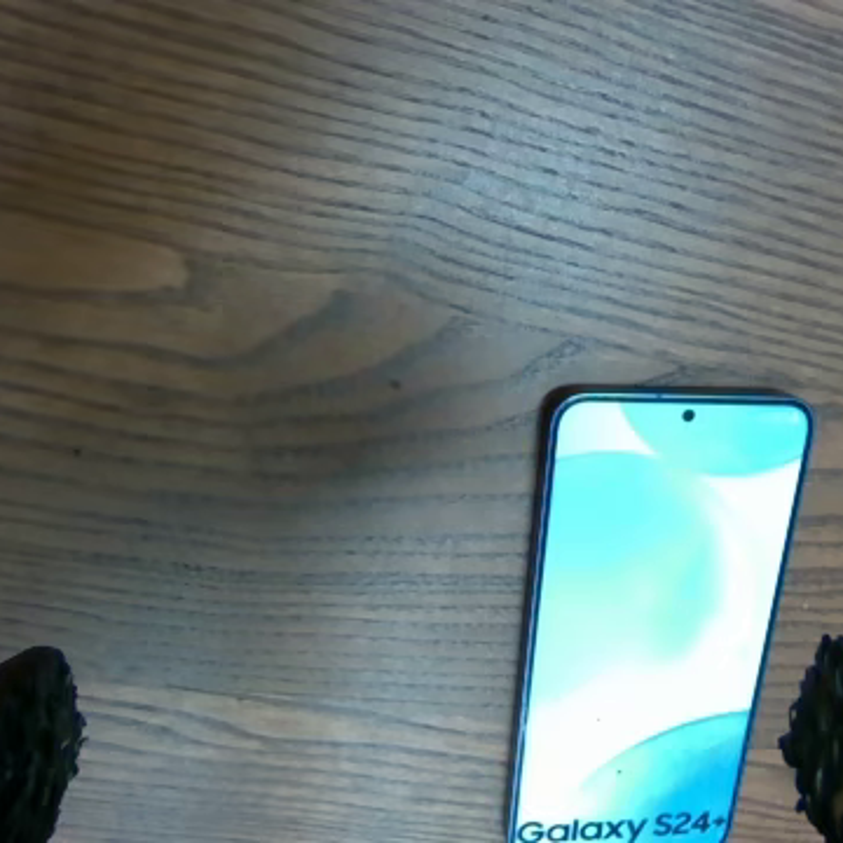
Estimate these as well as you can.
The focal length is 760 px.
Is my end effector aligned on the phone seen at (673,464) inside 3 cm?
No
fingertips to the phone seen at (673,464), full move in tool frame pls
6.1 cm right, 2.9 cm down, 11.0 cm forward
